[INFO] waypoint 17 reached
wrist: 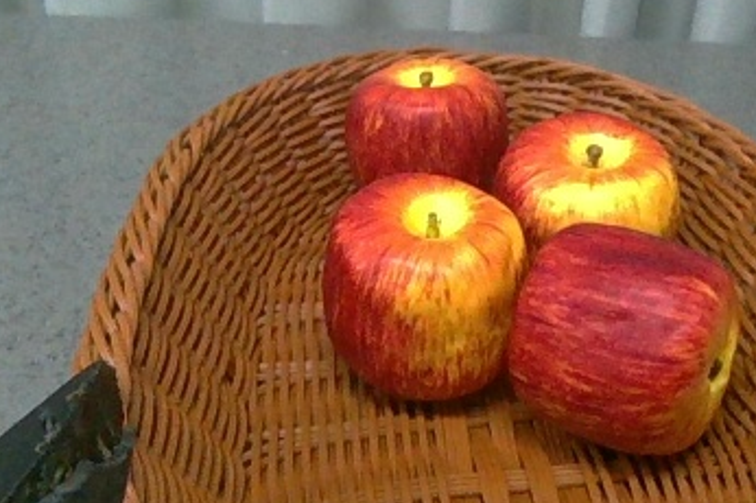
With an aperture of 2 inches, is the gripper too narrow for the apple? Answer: yes
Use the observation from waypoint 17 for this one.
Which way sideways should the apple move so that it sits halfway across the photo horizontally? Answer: left
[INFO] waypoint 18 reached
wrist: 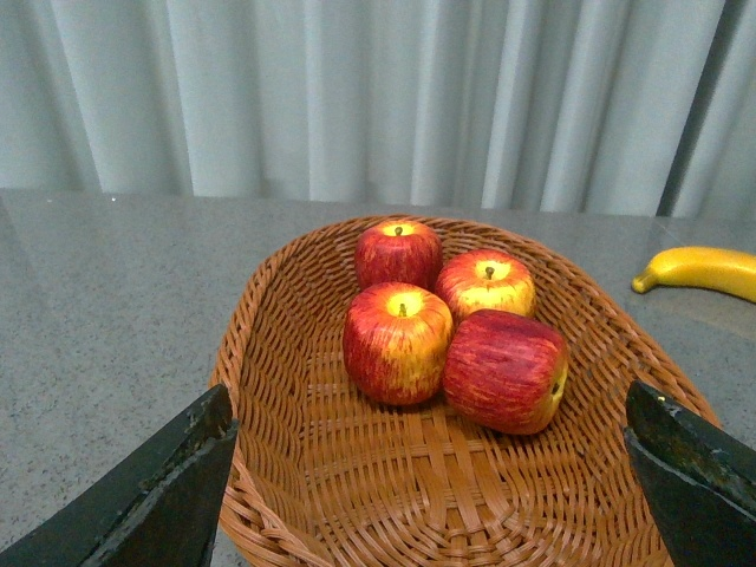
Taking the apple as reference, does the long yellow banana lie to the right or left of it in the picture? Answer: right
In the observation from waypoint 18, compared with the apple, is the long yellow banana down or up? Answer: up
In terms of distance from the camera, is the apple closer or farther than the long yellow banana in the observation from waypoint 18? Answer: closer
